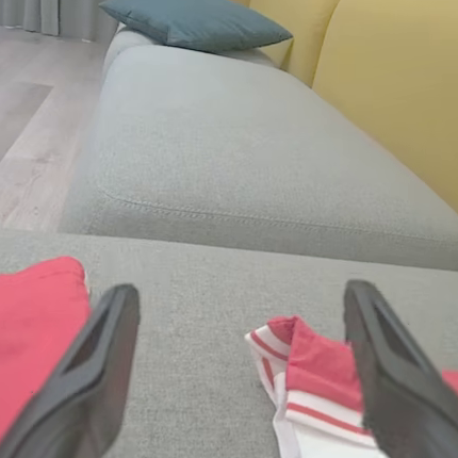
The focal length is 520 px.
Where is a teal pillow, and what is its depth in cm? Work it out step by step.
Location: (197, 21)
Edges: (113, 17), (282, 26)
Size in the image = √((282 - 113)² + (26 - 17)²) = 169 px
True size ≈ 56.3 cm
Depth = focal length · true size / size in the image = 520 · 56.3 / 169 = 173.2 cm
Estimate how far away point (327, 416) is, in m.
0.245
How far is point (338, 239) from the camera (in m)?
0.647
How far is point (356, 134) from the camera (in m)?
1.006
